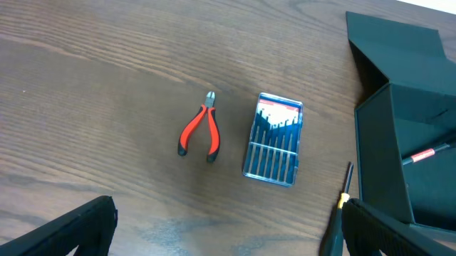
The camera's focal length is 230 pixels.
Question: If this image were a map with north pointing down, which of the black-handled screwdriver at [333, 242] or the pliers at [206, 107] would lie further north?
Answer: the black-handled screwdriver

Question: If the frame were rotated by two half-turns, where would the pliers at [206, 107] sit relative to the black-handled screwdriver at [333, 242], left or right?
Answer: left

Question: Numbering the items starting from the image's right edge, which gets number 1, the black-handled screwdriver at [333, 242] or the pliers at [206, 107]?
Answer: the black-handled screwdriver

